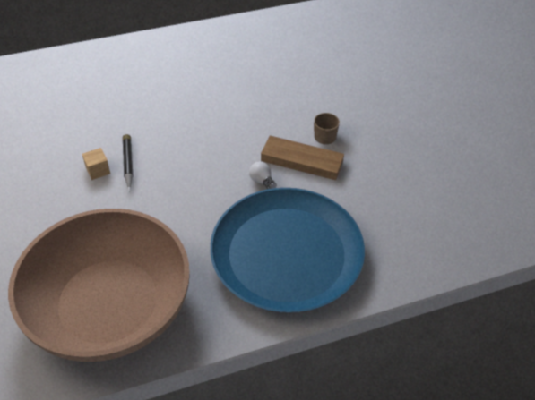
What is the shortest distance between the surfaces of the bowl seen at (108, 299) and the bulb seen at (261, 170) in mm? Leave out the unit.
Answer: 134
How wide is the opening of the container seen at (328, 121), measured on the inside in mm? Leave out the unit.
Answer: 28
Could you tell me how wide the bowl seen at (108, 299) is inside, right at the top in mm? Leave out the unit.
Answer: 157
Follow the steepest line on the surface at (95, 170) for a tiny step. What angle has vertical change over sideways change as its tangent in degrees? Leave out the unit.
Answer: 90
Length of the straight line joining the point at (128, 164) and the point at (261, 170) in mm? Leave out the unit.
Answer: 155
